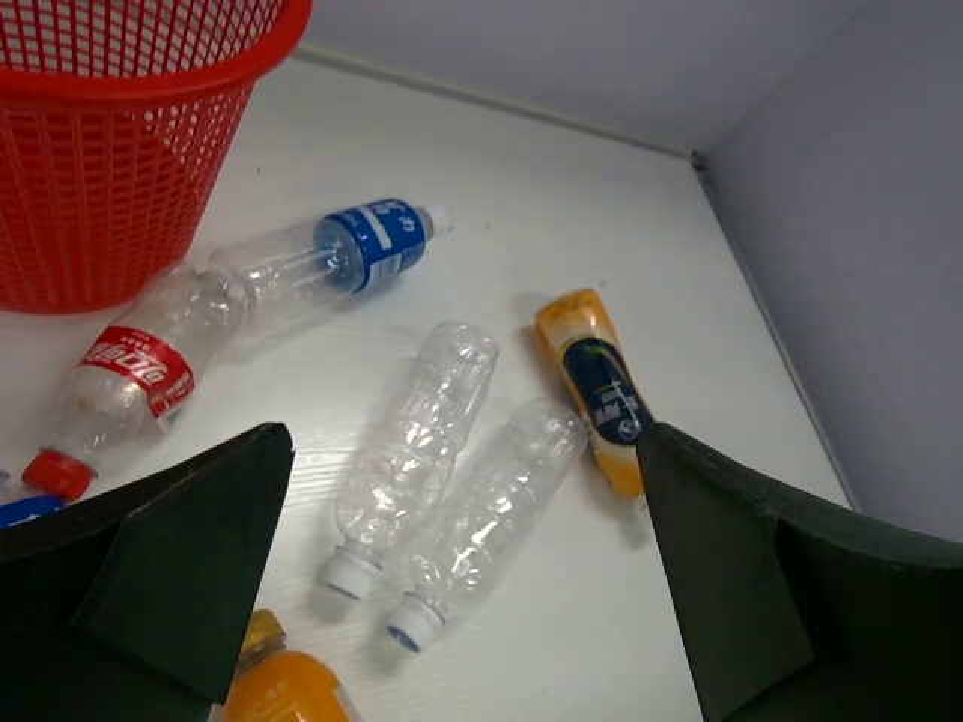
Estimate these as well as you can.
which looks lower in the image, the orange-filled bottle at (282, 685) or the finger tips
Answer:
the orange-filled bottle at (282, 685)
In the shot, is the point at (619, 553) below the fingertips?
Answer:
yes
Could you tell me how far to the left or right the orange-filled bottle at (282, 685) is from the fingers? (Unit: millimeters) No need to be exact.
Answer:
left: 99
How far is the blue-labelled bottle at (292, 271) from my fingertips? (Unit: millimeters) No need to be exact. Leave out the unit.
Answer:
316
